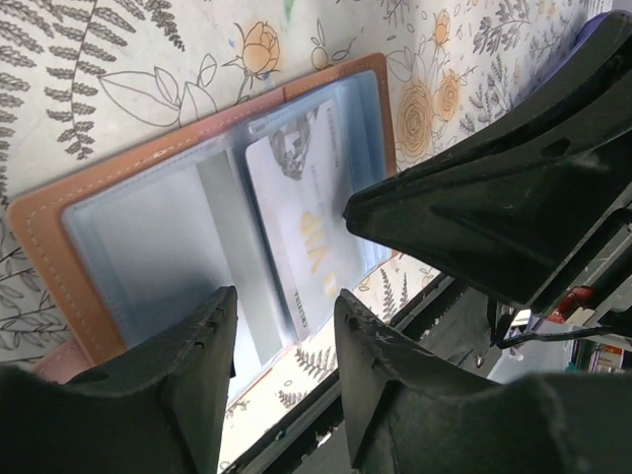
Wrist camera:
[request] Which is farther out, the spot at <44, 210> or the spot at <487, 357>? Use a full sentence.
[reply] Measured from the camera, the farther of the spot at <44, 210> and the spot at <487, 357> is the spot at <487, 357>.
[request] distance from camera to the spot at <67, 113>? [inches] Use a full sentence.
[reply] The spot at <67, 113> has a depth from the camera of 4.3 inches.
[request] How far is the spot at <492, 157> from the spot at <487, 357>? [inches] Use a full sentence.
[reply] The vector from the spot at <492, 157> to the spot at <487, 357> has a length of 11.6 inches.
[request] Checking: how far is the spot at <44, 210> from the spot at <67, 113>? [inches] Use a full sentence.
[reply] The distance from the spot at <44, 210> to the spot at <67, 113> is 1.0 inches.
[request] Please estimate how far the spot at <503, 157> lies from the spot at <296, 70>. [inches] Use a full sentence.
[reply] The distance of the spot at <503, 157> from the spot at <296, 70> is about 3.2 inches.
